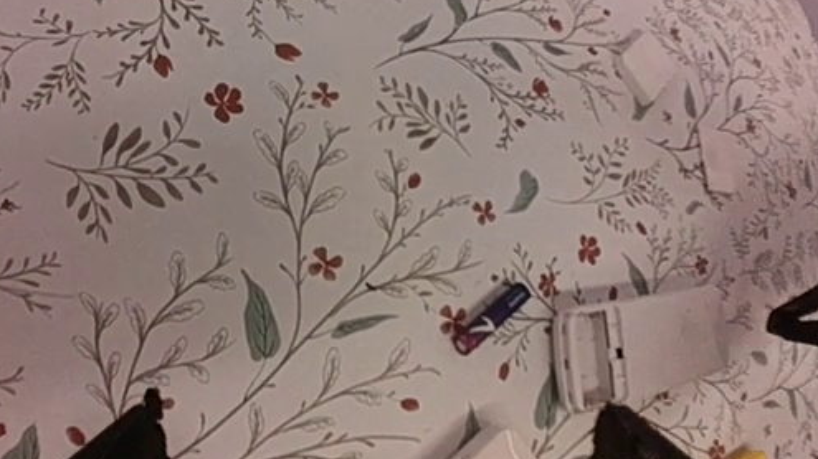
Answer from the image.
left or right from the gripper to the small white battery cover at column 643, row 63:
right
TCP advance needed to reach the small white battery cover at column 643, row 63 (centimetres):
27.5
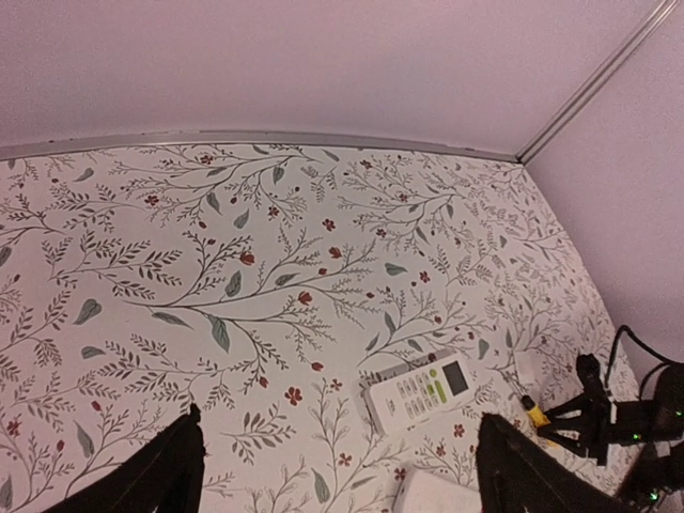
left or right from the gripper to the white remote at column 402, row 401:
right
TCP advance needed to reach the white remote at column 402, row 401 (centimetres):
18.5
